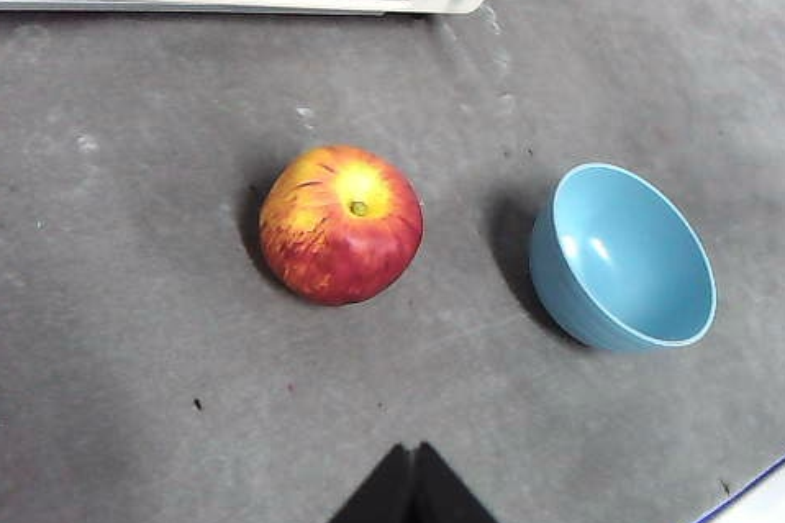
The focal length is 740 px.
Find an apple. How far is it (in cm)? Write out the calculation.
Position in the image: (341, 218)
Endpoints: (295, 292), (383, 161)
Apparent size = √((383 − 295)² + (292 − 161)²) = 158 px
Actual size ≈ 7.4 cm
Depth = focal length × actual size / apparent size = 740 × 7.4 / 158 = 34.7 cm
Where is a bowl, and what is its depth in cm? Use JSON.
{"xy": [618, 263], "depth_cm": 48.9}
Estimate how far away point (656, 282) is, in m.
0.47
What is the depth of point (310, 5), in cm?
43.7
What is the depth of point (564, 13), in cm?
64.2
